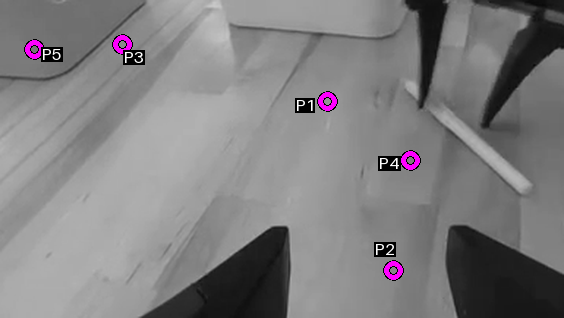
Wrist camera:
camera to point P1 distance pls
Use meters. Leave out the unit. 0.374
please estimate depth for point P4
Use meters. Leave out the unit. 0.311
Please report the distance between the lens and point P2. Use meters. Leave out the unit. 0.250
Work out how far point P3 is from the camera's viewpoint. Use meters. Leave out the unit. 0.496
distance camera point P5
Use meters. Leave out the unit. 0.440
